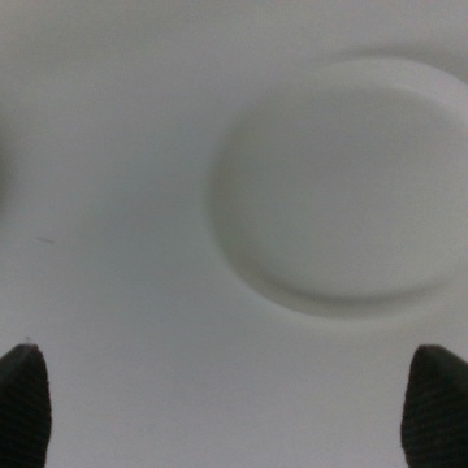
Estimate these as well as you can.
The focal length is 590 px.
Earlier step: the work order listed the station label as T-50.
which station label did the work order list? The work order listed station label T-50.
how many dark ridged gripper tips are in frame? Two dark ridged tips are visible, one in each lower corner.
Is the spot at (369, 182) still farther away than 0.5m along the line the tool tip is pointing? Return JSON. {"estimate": false}
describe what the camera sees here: A blurry, dim view of a pale round object with a raised rim on a plain whitish surface, with dark gripper tips at the lower corners.
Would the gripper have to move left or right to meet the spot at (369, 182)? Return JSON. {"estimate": "right"}
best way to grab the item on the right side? Grip it gently by its raised rim and keep it level as you lift.
